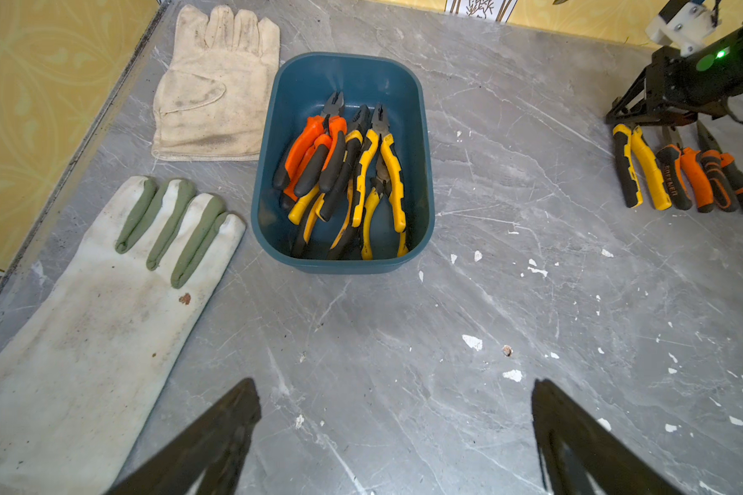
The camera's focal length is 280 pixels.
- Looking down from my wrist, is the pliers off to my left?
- yes
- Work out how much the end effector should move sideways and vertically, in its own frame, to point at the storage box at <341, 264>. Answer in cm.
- left 4.2 cm, down 3.7 cm
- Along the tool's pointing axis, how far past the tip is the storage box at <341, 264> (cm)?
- 13.6 cm
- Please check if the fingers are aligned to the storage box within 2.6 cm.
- no
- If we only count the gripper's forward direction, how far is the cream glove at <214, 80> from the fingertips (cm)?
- 34.9 cm
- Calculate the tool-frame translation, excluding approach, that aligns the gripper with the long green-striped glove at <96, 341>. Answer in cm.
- left 25.3 cm, down 9.6 cm
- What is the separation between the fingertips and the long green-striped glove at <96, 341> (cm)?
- 29.4 cm
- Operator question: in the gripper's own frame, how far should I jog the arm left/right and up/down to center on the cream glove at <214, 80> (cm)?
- left 23.1 cm, up 9.2 cm
